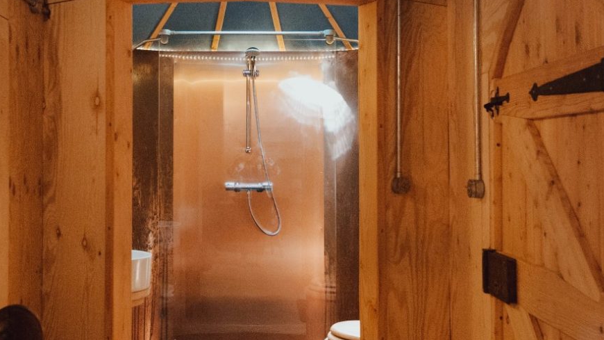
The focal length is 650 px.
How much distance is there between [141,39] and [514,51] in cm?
301

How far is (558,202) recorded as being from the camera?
6.61 ft

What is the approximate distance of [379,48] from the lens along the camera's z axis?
278 centimetres

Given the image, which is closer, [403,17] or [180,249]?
[403,17]

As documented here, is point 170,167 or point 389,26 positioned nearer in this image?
point 389,26

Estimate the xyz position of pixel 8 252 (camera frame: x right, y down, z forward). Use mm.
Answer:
(-1111, 311, 2396)

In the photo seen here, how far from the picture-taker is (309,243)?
16.9ft

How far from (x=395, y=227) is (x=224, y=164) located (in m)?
2.47

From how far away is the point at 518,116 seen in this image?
88.9 inches

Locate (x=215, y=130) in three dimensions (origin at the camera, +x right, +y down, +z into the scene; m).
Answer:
(-0.68, -0.31, 5.03)

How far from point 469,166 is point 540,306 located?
714 millimetres

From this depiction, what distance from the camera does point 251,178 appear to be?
5.10 m

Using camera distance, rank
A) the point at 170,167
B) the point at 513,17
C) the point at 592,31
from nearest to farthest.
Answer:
1. the point at 592,31
2. the point at 513,17
3. the point at 170,167

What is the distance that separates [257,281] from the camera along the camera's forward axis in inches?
202

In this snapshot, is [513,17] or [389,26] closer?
[513,17]

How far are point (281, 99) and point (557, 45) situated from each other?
3.22 m

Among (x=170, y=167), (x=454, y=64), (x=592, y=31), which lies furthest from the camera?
(x=170, y=167)

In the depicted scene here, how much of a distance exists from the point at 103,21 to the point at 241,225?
8.77 feet

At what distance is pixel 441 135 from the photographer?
9.29 ft

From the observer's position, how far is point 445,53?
284 cm

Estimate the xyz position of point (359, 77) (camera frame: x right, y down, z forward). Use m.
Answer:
(0.25, -0.41, 2.89)

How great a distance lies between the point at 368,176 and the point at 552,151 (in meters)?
0.90

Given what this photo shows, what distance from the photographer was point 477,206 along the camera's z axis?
261 cm
